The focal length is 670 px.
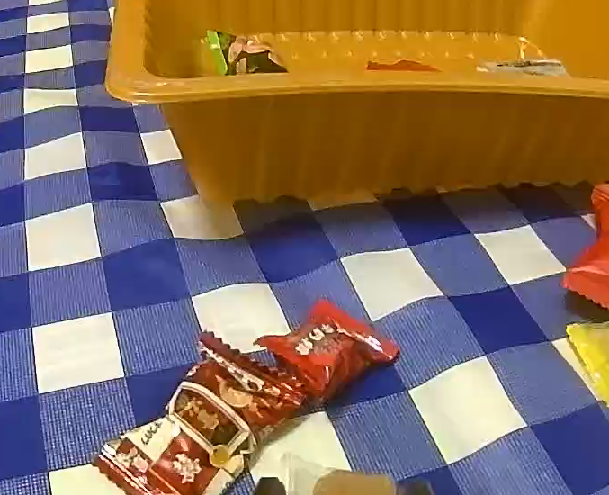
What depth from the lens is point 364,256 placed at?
0.24 meters

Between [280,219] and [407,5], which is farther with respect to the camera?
[407,5]

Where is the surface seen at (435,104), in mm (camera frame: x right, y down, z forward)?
(45, -51, 229)

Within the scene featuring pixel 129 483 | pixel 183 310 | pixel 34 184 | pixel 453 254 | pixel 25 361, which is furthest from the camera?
pixel 34 184

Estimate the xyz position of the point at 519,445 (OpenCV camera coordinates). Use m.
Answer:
(0.063, 0.058, 0.185)

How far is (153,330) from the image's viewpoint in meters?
0.21

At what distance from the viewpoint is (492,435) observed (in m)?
0.19

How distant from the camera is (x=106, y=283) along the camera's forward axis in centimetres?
22.9

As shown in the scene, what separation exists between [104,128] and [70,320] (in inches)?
4.74

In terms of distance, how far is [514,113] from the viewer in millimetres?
238

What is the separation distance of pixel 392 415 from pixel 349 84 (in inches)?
4.06

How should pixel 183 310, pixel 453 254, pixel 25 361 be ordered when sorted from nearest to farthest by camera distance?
pixel 25 361 < pixel 183 310 < pixel 453 254

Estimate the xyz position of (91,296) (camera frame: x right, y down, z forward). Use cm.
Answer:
(-7.4, 1.6, 22.3)

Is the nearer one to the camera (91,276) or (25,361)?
(25,361)

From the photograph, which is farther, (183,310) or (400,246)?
(400,246)

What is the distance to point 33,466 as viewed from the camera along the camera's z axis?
0.17 meters

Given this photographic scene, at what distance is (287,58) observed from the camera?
362mm

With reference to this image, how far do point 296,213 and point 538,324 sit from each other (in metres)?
0.10

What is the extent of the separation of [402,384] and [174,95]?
11.3 centimetres

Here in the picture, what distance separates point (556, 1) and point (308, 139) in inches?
9.74

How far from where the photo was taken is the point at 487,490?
0.576 ft

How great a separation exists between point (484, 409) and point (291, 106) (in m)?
0.12

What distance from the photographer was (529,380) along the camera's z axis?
20.3cm
